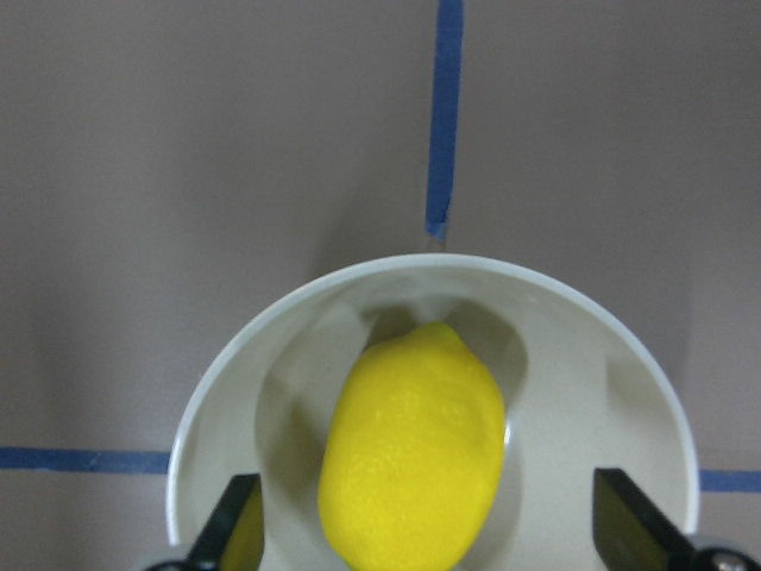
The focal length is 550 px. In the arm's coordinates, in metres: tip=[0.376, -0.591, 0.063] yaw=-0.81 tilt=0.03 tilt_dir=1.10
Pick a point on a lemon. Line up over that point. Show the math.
Lemon: pixel (416, 439)
Where the gripper would land: (422, 474)
Error right in the image ≈ -0.002 m
Error up in the image ≈ 0.011 m
Image right, in the arm's axes = (cos(yaw), sin(yaw)) = (cos(-0.81), sin(-0.81)) = (0.689, -0.724)
Image up, in the arm's axes = (-sin(yaw), cos(yaw)) = (0.724, 0.689)
Move = error right × image right + error up × image up = -0.002 × (0.689, -0.724) + 0.011 × (0.724, 0.689) = (0.007, 0.009) m
Target = tip + move = (0.376, -0.591) + (0.007, 0.009) = (0.383, -0.582) m
Length of the move = √(0.007² + 0.009²) = 0.011 m
Lined up before moving (within 0.02 m)? 0.011 < 0.02, so yes
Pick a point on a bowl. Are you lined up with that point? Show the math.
Bowl: pixel (590, 401)
Where the gripper would land: (422, 474)
Error right in the image ≈ 0.061 m
Error up in the image ≈ 0.014 m
Image right, in the arm's axes = (cos(yaw), sin(yaw)) = (cos(-0.81), sin(-0.81)) = (0.689, -0.724)
Image up, in the arm's axes = (-sin(yaw), cos(yaw)) = (0.724, 0.689)
Move = error right × image right + error up × image up = 0.061 × (0.689, -0.724) + 0.014 × (0.724, 0.689) = (0.052, -0.035) m
Target = tip + move = (0.376, -0.591) + (0.052, -0.035) = (0.428, -0.626) m
Length of the move = √(0.052² + (-0.035)²) = 0.063 m
Lined up (within 0.02 m)? 0.063 ≥ 0.02, so no
